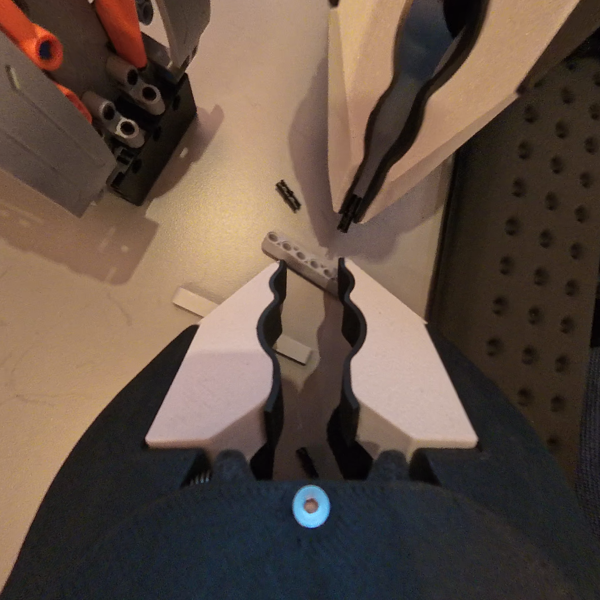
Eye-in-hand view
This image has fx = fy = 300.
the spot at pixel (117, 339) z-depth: 14 centimetres
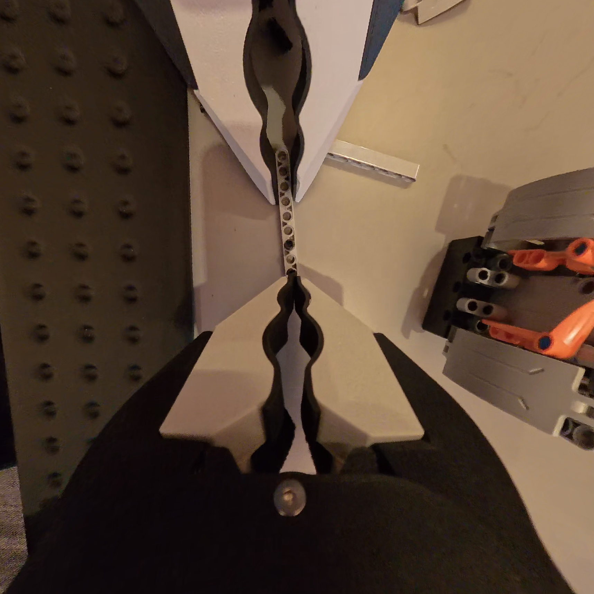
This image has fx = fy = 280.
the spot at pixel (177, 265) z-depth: 15 centimetres
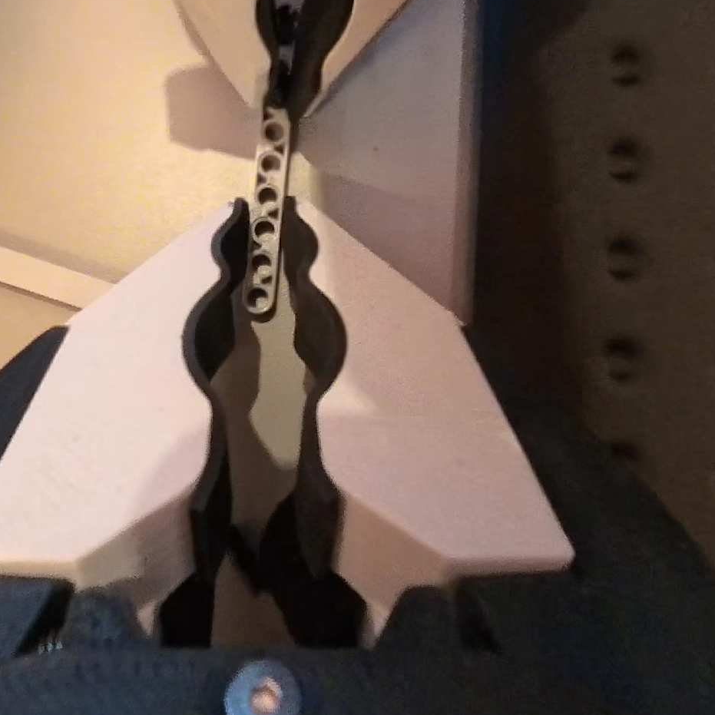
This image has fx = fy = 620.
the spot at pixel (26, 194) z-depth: 14 centimetres
